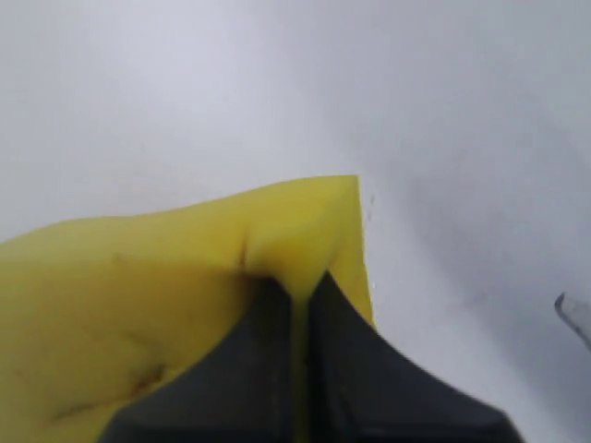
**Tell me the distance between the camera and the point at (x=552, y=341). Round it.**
approximately 25 centimeters

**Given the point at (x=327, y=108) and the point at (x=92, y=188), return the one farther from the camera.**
the point at (x=327, y=108)

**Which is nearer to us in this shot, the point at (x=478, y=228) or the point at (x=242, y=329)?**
the point at (x=242, y=329)

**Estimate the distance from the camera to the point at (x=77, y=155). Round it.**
approximately 21 centimeters

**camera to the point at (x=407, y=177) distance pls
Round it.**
approximately 24 centimeters

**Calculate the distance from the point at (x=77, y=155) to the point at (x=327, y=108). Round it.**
approximately 12 centimeters

